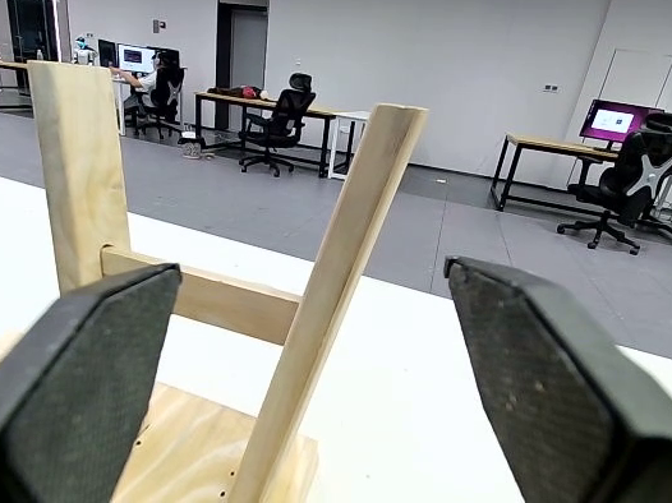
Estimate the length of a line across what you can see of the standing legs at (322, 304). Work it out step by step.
Physical size ≈ 1.9 cm
Opposite edges: (303, 296), (345, 313)
Size in the image = sqrt((345 - 303)^2 + (313 - 296)^2) = 45 px
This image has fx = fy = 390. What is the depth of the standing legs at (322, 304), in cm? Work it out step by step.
Distance from the camera = focal length * physical size / size in the image = 390 * 1.9 / 45 = 16.5 cm
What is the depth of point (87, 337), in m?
0.062
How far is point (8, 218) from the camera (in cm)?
52.3
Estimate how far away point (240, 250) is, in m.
0.515
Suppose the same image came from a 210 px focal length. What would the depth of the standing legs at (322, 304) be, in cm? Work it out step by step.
Distance from the camera = focal length * physical size / size in the image = 210 * 1.9 / 45 = 8.9 cm
